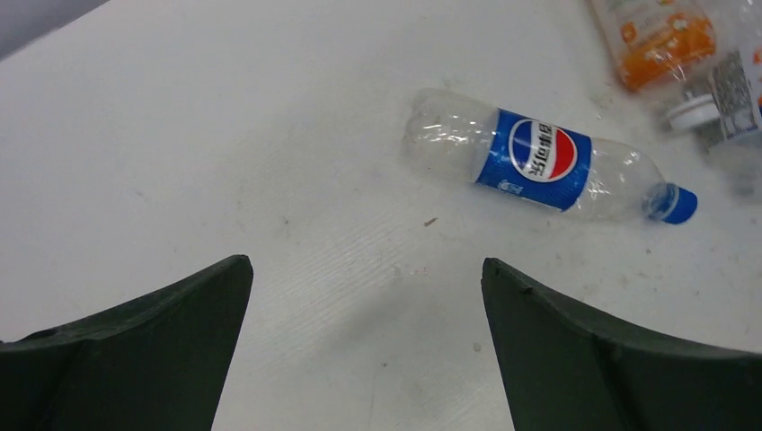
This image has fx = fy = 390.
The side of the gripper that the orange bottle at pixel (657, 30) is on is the right.
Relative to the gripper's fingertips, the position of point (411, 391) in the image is lower.
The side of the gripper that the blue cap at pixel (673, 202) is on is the right.
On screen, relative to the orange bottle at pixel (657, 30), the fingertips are lower.
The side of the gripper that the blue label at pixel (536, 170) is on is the right.
